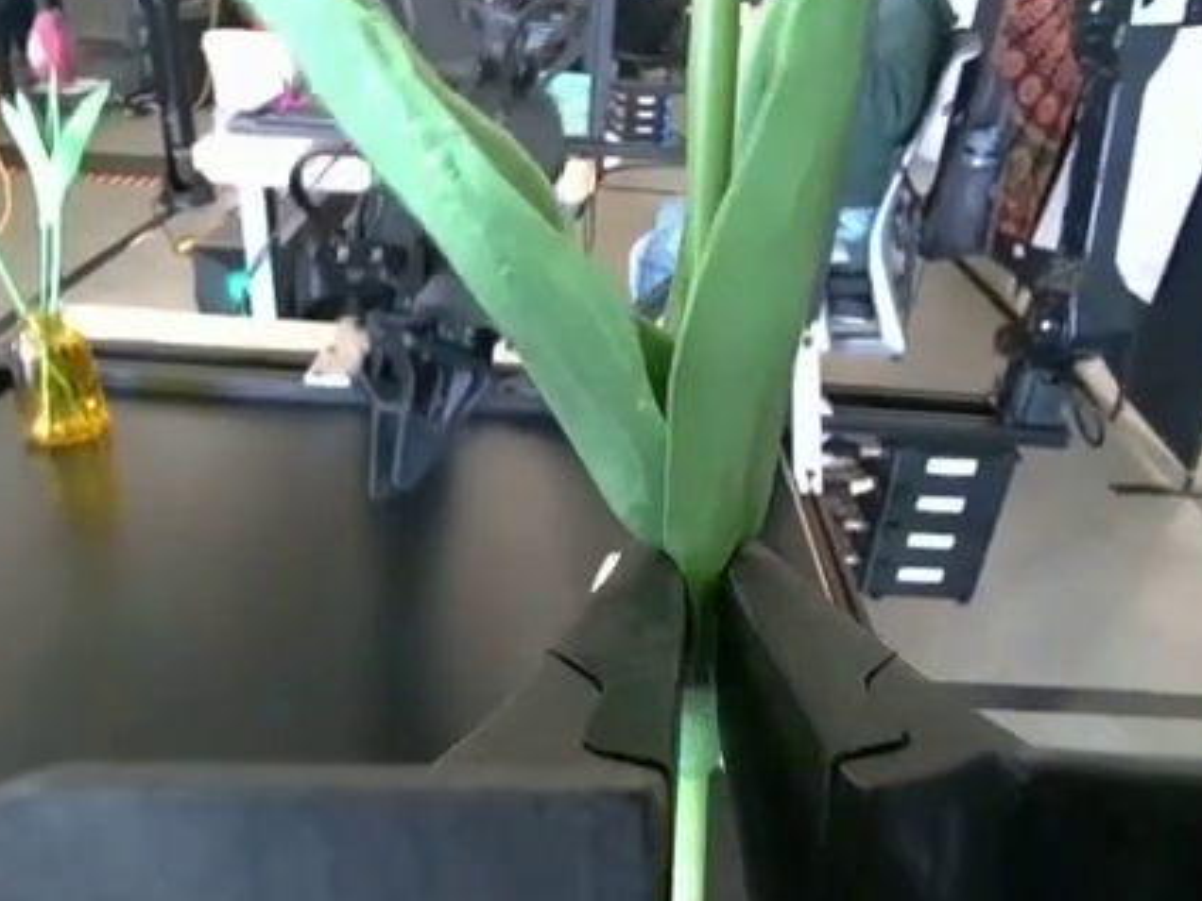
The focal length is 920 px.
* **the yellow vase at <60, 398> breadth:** 2.6 inches
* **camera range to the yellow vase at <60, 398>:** 29.4 inches
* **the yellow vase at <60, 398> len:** 4.4 inches
